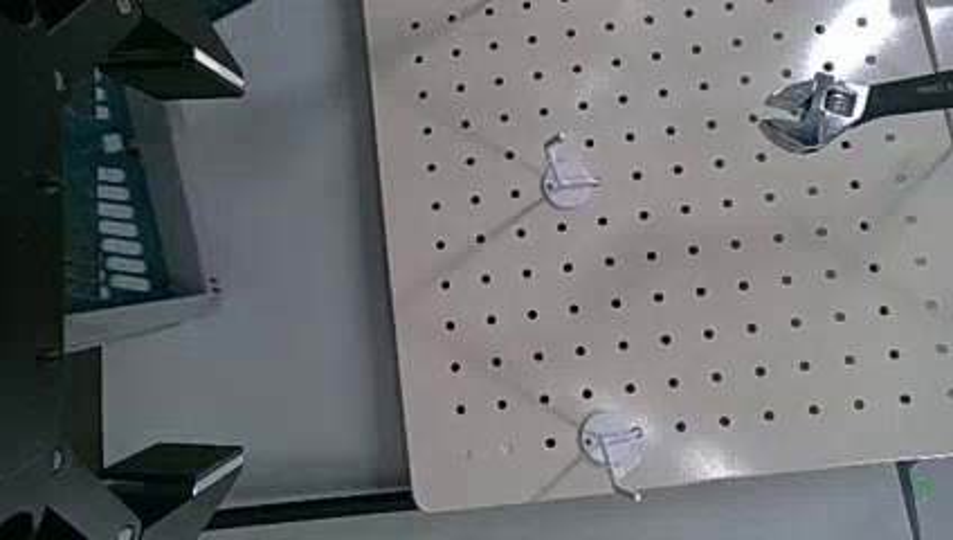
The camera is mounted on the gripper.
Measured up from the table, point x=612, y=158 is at 3.1 centimetres.
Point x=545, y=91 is 3.0 centimetres above the table.
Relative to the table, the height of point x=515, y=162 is 3.0 centimetres.
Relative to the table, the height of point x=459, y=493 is 3.1 centimetres.
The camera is 37.1 centimetres above the table.
